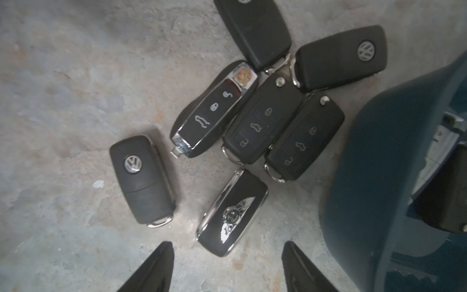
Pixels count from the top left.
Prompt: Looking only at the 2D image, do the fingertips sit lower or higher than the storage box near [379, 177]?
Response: Lower.

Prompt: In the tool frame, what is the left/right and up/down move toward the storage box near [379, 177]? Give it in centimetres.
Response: 8.2 cm to the right, 3.7 cm up.

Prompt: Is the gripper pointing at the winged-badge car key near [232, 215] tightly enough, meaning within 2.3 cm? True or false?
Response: True.

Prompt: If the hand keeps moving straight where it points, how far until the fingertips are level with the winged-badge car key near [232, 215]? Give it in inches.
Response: 1.2 in.

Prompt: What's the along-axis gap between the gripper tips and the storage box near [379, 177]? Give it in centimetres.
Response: 1.2 cm.

